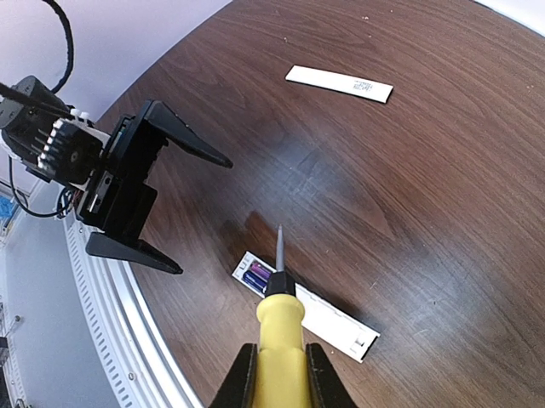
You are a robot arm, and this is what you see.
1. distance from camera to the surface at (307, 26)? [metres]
About 0.430 metres.
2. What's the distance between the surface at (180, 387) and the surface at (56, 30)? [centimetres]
About 70.6 centimetres.
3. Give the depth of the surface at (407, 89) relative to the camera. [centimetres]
About 31.6 centimetres.
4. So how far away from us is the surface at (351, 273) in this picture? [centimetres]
About 26.3 centimetres.
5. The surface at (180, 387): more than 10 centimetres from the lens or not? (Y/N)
Y.
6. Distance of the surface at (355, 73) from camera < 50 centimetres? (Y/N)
Y.
